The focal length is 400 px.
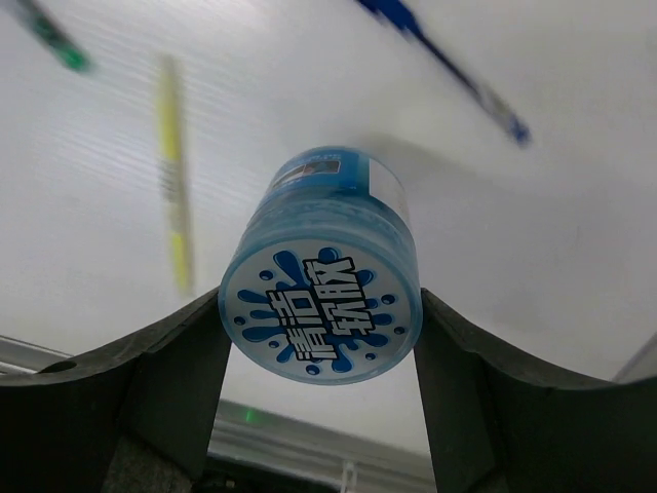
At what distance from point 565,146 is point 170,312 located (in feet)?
0.884

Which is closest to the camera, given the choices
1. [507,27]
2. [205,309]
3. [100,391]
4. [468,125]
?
[100,391]

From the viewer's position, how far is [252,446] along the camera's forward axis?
1.181 feet

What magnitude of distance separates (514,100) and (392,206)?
115 mm

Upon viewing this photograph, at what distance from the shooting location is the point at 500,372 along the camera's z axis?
2.81 inches

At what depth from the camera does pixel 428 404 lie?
118 millimetres

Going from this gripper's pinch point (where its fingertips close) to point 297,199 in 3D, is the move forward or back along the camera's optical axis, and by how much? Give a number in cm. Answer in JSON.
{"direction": "back", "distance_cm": 2.4}

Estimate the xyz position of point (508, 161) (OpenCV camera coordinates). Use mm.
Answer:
(94, -45, 222)

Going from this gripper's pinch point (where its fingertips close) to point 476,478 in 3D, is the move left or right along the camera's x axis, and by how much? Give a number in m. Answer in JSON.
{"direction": "right", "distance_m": 0.033}

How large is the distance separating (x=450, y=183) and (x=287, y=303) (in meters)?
0.144

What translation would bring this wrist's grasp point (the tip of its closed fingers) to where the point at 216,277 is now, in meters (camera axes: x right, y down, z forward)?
(-0.075, 0.003, 0.118)

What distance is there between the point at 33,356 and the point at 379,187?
1.055ft

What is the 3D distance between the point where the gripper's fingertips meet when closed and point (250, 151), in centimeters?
11.3

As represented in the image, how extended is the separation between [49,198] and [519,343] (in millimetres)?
323

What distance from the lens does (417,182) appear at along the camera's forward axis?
0.753ft

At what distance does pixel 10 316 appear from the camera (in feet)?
0.959

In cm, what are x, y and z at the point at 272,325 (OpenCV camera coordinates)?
(-2.0, 2.5, 12.6)

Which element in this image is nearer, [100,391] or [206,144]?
[100,391]

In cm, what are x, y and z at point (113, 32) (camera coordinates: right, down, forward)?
(-11.2, -10.6, 20.0)

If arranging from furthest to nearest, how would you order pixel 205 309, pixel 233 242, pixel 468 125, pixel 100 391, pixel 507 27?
pixel 233 242
pixel 468 125
pixel 507 27
pixel 205 309
pixel 100 391

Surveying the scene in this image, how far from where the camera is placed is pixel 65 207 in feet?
0.813

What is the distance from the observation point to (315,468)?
368 millimetres

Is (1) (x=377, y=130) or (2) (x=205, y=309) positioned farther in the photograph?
(1) (x=377, y=130)

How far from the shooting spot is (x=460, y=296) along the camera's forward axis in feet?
0.871

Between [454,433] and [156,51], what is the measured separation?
21.6 cm

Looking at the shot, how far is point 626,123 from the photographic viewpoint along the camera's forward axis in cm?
20.9

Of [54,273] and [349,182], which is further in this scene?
[54,273]
